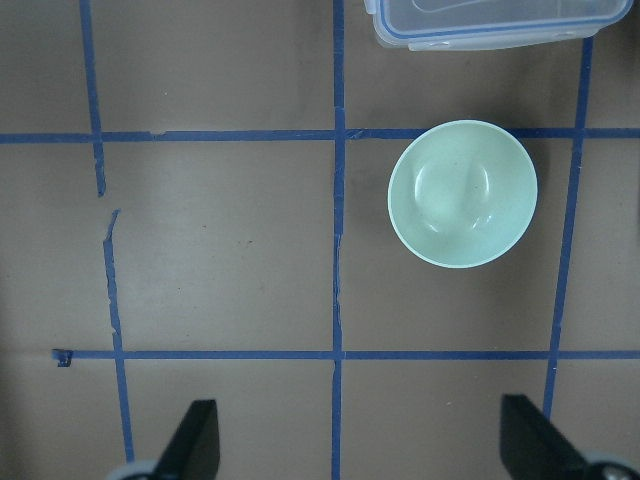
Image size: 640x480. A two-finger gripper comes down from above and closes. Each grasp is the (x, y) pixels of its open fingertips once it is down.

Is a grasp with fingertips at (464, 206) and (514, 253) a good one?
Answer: Yes

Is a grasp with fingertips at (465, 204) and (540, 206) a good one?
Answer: Yes

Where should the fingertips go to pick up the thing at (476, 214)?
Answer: [[465, 171], [493, 116]]

